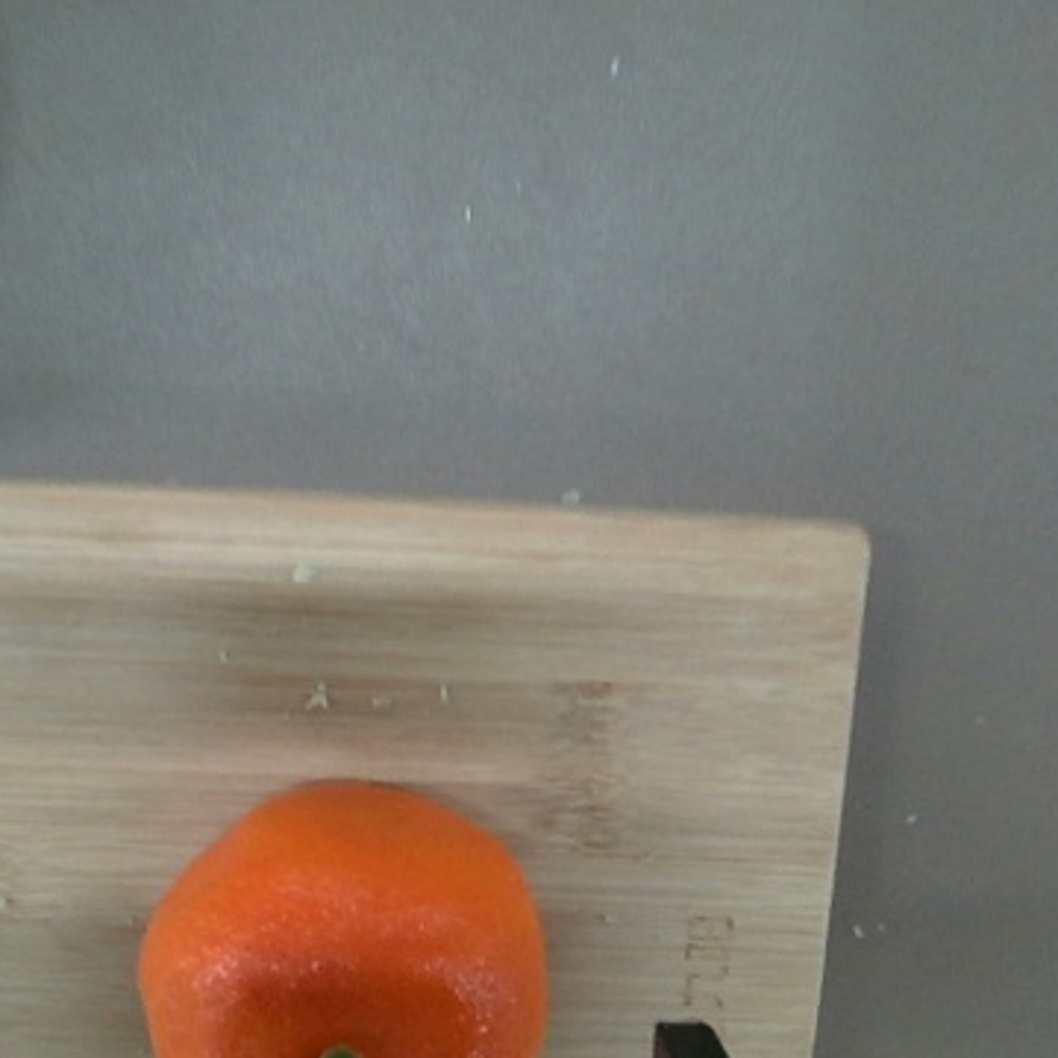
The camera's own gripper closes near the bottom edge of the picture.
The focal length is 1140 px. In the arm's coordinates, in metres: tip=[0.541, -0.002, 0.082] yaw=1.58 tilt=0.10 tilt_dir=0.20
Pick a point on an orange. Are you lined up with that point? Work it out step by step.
Orange: at (345, 950)
Where the gripper would land: (324, 985)
Error right in the image ≈ 0.003 m
Error up in the image ≈ 0.005 m
Image right, in the arm's axes = (cos(yaw), sin(yaw)) = (cos(1.58), sin(1.58)) = (-0.009, 1.000)
Image up, in the arm's axes = (-sin(yaw), cos(yaw)) = (-1.000, -0.009)
Move = error right × image right + error up × image up = 0.003 × (-0.009, 1.000) + 0.005 × (-1.000, -0.009) = (-0.005, 0.003) m
Target = tip + move = (0.541, -0.002) + (-0.005, 0.003) = (0.536, 0.001) m
Distance to move = √((-0.005)² + 0.003²) = 0.006 m
Lined up (within 0.02 m)? 0.006 < 0.02, so yes
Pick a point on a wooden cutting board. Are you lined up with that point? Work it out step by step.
Wooden cutting board: at (7, 695)
Where the gripper would land: (324, 985)
Error right in the image ≈ -0.065 m
Error up in the image ≈ 0.036 m
Image right, in the arm's axes = (cos(yaw), sin(yaw)) = (cos(1.58), sin(1.58)) = (-0.009, 1.000)
Image up, in the arm's axes = (-sin(yaw), cos(yaw)) = (-1.000, -0.009)
Move = error right × image right + error up × image up = -0.065 × (-0.009, 1.000) + 0.036 × (-1.000, -0.009) = (-0.035, -0.065) m
Target = tip + move = (0.541, -0.002) + (-0.035, -0.065) = (0.506, -0.067) m
Distance to move = √((-0.035)² + (-0.065)²) = 0.074 m
Lined up (within 0.02 m)? 0.074 ≥ 0.02, so no
